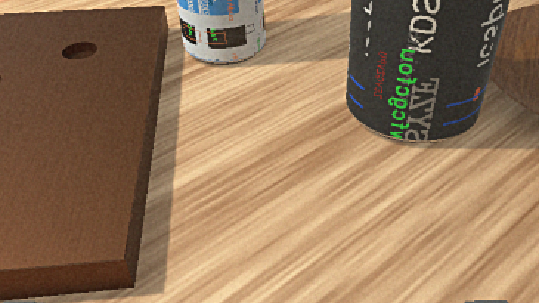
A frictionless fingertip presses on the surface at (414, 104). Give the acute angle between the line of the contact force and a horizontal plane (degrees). 0 deg
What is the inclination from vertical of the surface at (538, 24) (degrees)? 69 deg
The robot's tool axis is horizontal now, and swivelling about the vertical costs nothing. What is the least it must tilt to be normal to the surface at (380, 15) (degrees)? 0 deg
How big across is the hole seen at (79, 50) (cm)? 2.0cm
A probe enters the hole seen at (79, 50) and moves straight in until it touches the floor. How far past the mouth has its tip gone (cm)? 0.6cm
